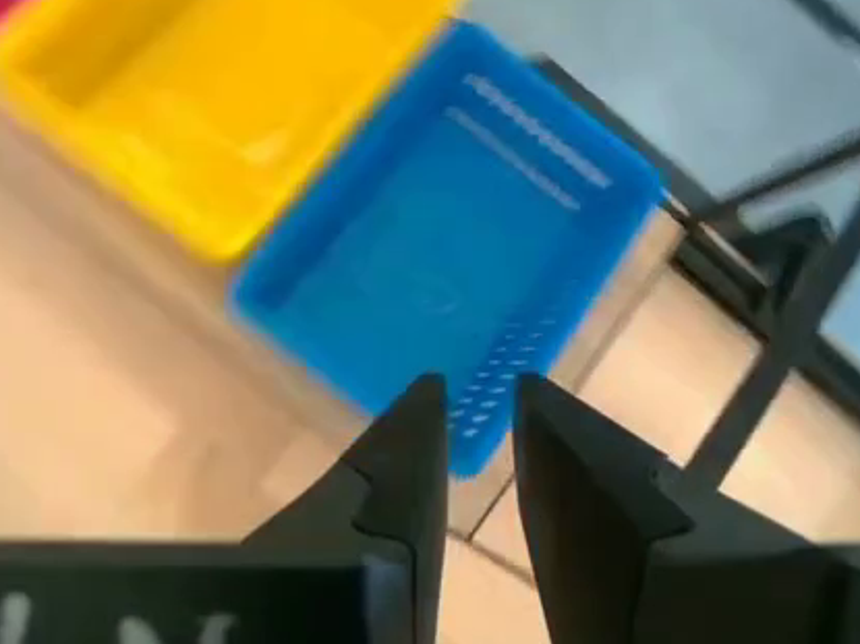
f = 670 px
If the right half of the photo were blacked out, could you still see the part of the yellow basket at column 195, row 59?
yes
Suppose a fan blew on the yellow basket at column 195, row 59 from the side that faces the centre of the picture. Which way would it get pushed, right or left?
left
